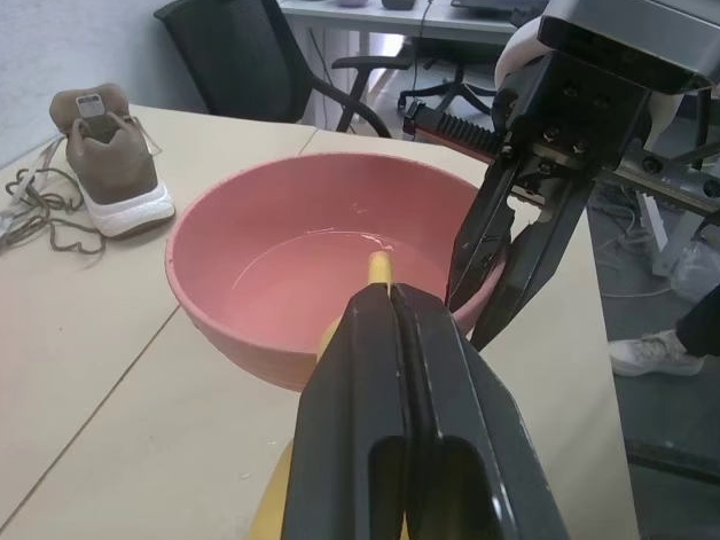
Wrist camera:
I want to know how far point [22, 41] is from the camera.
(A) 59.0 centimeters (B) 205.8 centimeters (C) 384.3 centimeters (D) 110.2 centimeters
(A) 59.0 centimeters
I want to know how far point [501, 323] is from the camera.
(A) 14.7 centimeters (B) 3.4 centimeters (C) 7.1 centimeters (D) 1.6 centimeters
(A) 14.7 centimeters
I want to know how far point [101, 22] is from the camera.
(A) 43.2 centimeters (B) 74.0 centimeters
(B) 74.0 centimeters
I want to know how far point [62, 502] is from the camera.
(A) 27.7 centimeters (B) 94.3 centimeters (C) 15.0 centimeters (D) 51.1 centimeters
(A) 27.7 centimeters
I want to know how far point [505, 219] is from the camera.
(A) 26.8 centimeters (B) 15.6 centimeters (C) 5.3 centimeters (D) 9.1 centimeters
(B) 15.6 centimeters
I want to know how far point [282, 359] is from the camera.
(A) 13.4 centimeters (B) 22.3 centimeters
(A) 13.4 centimeters
